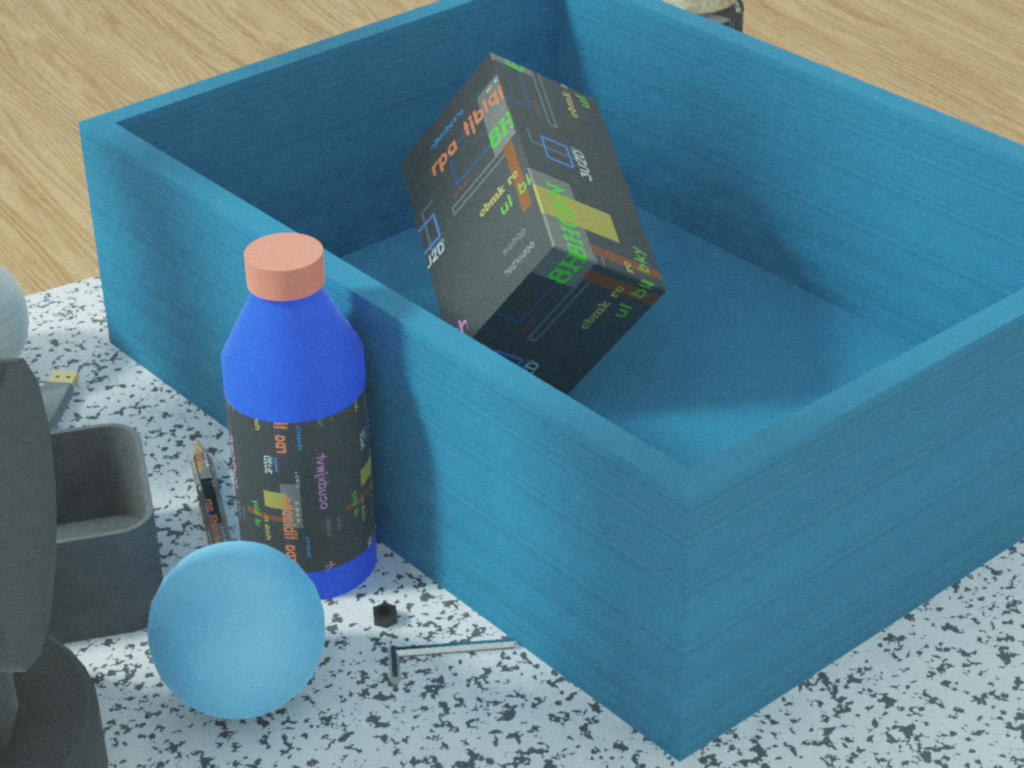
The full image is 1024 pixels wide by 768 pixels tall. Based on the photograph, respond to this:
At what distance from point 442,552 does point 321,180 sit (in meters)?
0.281

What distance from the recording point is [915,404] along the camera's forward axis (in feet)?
2.500

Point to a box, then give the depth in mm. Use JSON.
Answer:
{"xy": [530, 223], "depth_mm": 889}

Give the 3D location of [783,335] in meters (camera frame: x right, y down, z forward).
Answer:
(0.133, -0.024, 1.001)

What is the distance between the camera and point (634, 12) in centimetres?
106.0

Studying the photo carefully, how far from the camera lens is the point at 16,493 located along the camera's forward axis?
26.22 inches

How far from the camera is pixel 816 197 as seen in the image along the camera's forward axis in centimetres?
100.7

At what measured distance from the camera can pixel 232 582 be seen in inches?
29.31

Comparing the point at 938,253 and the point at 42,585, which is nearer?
the point at 42,585

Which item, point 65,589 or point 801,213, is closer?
point 65,589

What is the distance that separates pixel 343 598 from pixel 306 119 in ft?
0.944

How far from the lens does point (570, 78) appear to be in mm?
1121

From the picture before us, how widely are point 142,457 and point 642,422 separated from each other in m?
0.234

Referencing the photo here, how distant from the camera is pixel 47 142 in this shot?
9.977ft

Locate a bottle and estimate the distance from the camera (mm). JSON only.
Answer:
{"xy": [300, 418], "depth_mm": 789}

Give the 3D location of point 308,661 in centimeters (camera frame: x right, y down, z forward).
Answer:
(-7.5, 10.3, 75.7)

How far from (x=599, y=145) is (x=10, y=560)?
40.3cm

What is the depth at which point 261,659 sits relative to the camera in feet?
2.431
